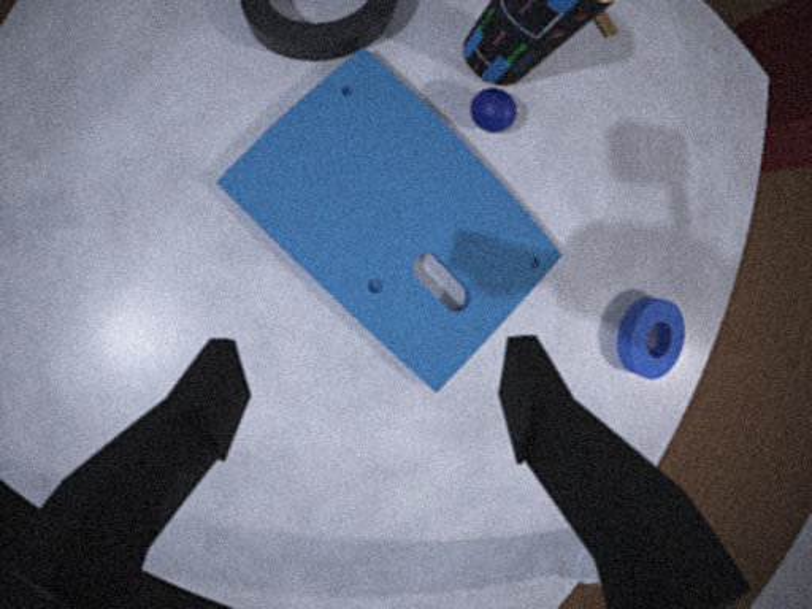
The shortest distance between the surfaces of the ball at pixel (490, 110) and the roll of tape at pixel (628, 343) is 18 cm.
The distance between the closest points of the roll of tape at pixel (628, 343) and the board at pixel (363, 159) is 9 cm.
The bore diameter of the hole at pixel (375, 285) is 1 cm.
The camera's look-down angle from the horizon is 78°.
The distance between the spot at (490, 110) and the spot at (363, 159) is 9 cm.
